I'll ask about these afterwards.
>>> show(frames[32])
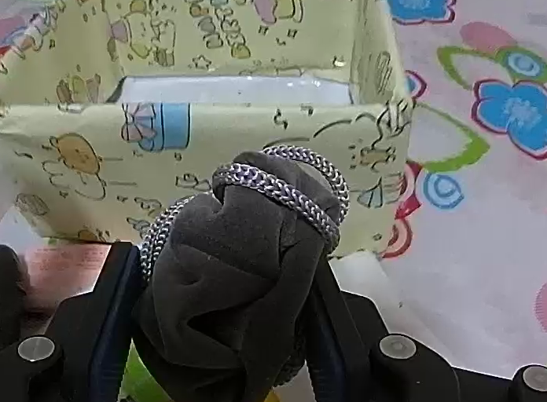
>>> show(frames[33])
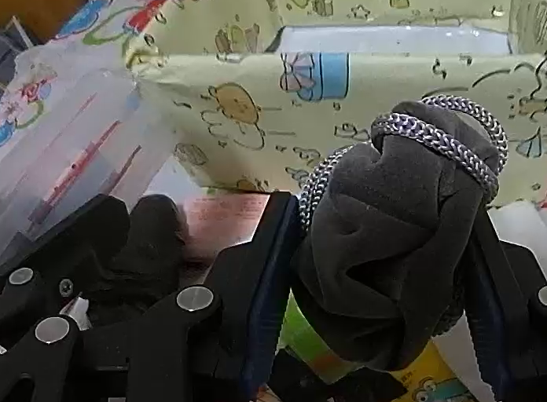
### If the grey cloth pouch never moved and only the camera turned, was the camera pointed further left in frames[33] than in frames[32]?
Yes

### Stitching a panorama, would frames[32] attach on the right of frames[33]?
Yes

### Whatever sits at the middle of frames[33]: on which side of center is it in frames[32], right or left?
Left

